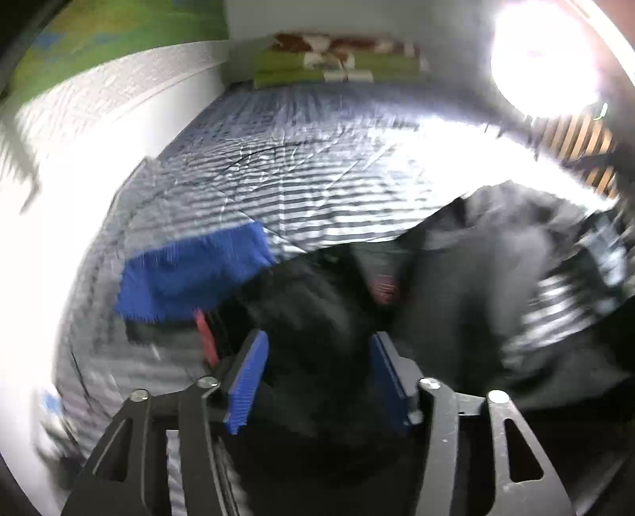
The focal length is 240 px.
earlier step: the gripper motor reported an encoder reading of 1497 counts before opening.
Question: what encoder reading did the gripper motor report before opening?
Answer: it reported 1497 counts.

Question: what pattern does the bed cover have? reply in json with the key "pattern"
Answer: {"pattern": "striped"}

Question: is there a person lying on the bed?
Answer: no, nobody's there

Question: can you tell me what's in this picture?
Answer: a robot-style gripper is held open over a bed with rumpled dark clothing and a blue cloth on it, with a bright light shining at the upper right.

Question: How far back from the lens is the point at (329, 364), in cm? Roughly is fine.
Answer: About 21 centimeters.

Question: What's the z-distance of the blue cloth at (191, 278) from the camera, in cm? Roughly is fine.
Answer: Roughly 28 centimeters.

